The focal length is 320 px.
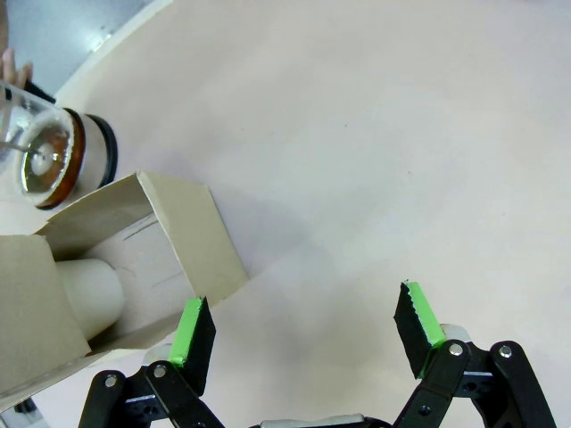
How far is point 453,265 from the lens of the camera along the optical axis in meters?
0.223

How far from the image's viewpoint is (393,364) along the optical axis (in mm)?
226

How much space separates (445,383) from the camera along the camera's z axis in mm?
76

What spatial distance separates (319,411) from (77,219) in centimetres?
23.5

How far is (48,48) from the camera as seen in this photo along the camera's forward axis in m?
1.351

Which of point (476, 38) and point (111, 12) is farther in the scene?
point (111, 12)

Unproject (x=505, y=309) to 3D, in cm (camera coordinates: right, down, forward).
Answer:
(18.0, 7.4, 21.5)

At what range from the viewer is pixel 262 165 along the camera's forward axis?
0.247m

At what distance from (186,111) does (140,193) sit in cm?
9.7

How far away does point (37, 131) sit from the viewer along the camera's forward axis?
0.557 feet

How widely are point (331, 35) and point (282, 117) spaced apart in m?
0.087

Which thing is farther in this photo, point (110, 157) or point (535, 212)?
point (110, 157)

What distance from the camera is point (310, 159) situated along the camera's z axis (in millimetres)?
242

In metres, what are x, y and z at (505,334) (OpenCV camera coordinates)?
(0.183, 0.096, 0.213)

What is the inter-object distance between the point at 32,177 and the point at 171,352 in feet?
0.590

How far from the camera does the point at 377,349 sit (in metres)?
0.228

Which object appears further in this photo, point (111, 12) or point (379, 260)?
point (111, 12)
